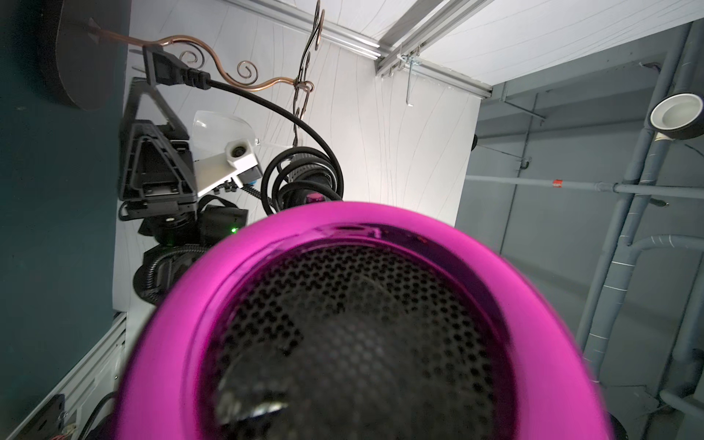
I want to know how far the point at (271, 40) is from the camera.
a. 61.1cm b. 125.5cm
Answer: a
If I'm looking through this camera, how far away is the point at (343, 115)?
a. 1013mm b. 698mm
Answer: b
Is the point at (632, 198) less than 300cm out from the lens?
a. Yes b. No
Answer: a
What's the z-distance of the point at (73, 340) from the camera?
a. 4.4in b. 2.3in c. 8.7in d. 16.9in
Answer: d
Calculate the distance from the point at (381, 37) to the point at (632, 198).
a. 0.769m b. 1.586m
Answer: b
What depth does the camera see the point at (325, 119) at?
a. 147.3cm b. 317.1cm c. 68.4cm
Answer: c
